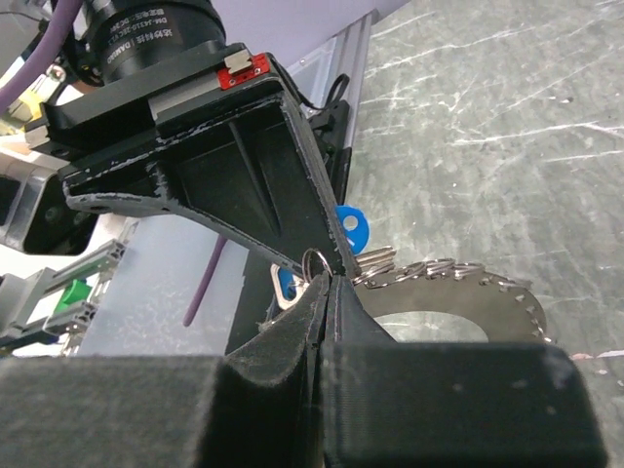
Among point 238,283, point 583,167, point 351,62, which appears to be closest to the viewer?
point 583,167

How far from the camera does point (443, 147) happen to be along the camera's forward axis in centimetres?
36.5

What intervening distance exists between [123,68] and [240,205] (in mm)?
71

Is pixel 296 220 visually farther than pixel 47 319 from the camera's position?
No

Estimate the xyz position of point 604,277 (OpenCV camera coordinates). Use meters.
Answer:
(0.162, 0.024, 0.220)

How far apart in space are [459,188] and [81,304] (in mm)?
647

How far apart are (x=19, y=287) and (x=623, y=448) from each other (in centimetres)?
103.2

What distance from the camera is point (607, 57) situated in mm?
293

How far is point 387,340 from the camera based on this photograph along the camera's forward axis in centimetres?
8.8

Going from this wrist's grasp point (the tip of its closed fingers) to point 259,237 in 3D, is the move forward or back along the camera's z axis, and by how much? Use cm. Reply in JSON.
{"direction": "forward", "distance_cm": 2.8}

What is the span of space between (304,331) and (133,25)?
151 millimetres

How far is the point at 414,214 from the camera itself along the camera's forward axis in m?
0.34

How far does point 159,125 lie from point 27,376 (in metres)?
0.14

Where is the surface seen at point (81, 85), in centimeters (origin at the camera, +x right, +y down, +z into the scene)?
(-10.4, -6.7, 20.0)

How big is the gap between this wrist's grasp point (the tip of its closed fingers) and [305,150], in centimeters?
5.4

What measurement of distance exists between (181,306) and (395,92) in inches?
13.99

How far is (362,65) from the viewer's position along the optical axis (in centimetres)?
54.6

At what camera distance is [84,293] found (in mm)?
800

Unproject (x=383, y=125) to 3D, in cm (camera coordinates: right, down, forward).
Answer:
(7.7, -11.6, 44.6)

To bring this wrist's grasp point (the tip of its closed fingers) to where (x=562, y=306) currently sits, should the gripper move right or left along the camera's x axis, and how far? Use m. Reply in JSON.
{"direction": "right", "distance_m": 0.134}

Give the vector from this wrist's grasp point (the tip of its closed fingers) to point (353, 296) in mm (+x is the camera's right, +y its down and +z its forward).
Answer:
(4, 0, -31)

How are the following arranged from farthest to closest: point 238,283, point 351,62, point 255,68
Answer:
point 351,62 > point 238,283 > point 255,68

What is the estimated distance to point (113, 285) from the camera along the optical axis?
73.0 cm

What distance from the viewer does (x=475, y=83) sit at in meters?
0.38

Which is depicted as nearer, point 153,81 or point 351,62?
point 153,81

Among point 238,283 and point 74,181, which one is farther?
point 238,283

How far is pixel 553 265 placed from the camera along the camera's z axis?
0.24m
